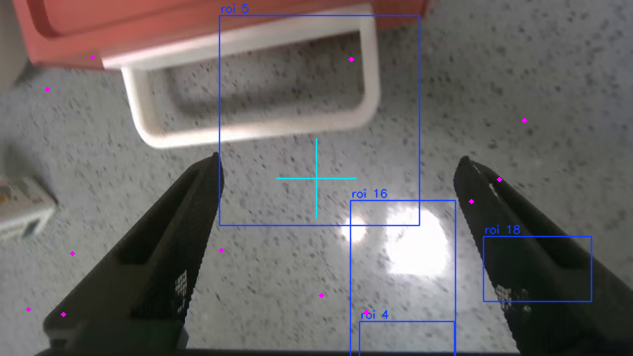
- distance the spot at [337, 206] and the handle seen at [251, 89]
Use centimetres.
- Approximately 9.9 centimeters.
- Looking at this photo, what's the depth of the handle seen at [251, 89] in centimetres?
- Approximately 21.8 centimeters.
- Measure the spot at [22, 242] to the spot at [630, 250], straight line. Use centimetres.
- Approximately 49.2 centimeters.
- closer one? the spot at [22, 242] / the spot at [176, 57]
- The spot at [176, 57].
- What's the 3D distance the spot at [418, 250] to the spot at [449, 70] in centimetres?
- Approximately 11.5 centimeters.
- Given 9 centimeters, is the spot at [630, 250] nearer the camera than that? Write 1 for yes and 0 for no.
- 0
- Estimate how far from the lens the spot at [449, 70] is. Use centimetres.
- Approximately 18.5 centimeters.
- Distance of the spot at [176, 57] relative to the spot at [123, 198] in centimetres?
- Approximately 15.1 centimeters.
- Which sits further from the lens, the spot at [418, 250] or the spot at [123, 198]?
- The spot at [123, 198].
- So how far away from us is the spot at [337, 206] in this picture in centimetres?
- Approximately 22.3 centimeters.
